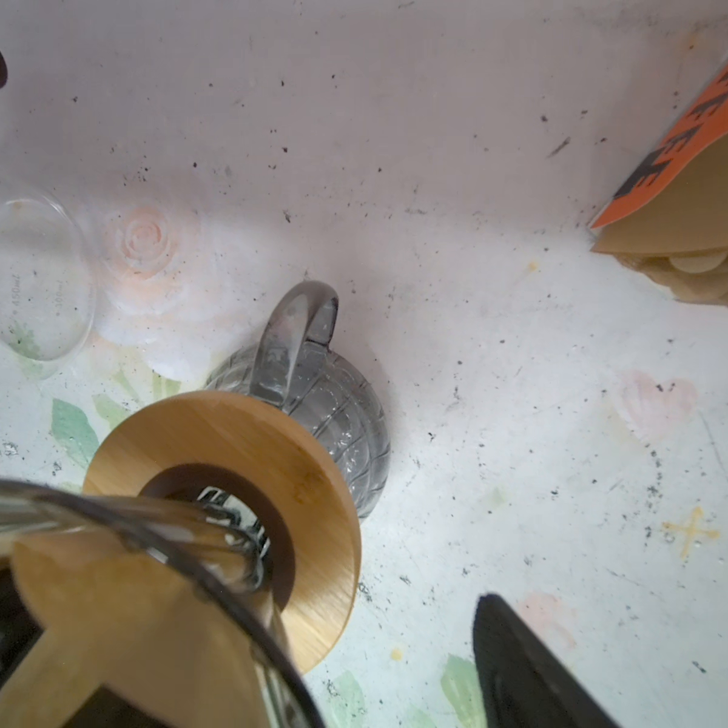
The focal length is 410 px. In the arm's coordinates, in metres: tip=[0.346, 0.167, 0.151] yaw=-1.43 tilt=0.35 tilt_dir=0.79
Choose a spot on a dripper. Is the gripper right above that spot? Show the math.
Dripper: pixel (221, 441)
Going straight down, the gripper lands at: (356, 541)
Offset right in the image ≈ -0.044 m
Offset up in the image ≈ 0.026 m
Image right, in the arm's axes = (cos(yaw), sin(yaw)) = (cos(-1.43), sin(-1.43)) = (0.140, -0.990)
Image up, in the arm's axes = (-sin(yaw), cos(yaw)) = (0.990, 0.140)
Move = offset right × image right + offset up × image up = -0.044 × (0.140, -0.990) + 0.026 × (0.990, 0.140) = (0.020, 0.047) m
Goal = tip + move = (0.346, 0.167) + (0.020, 0.047) = (0.366, 0.214) m
Length of the move = √(0.020² + 0.047²) = 0.051 m
Lined up (within 0.02 m)? 0.051 ≥ 0.02, so no
